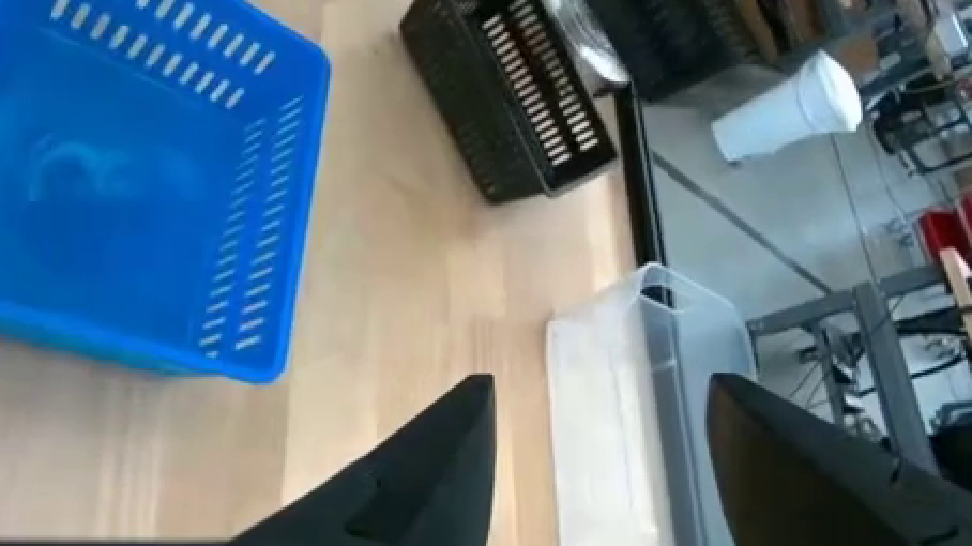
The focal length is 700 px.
### Please say if the blue basket @ [86, 223] is on the left or right of the tool.
Left

### Camera-to-black basket @ [461, 31] range? (Unit: inches) No need to be exact.
Around 15 inches

### What's the planar correction from the current tool axis to the black basket @ [461, 31]? (Unit: inches) No need to be exact.
2 inches to the left; 2 inches up

